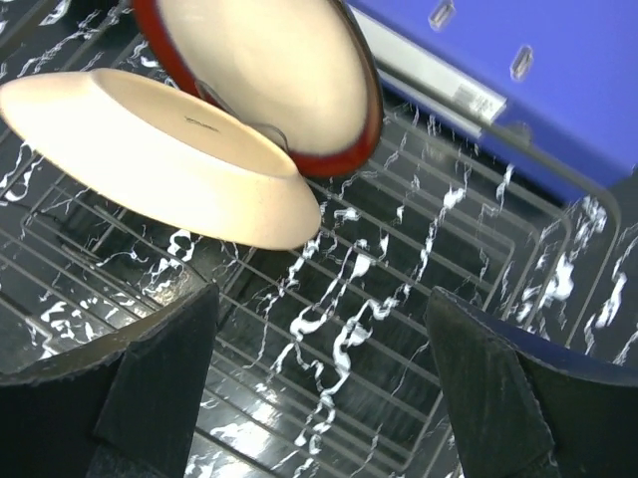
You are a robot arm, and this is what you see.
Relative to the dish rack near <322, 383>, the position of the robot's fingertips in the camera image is higher.
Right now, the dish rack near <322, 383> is 203 mm from the gripper tips.
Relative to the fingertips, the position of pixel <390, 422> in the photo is lower.
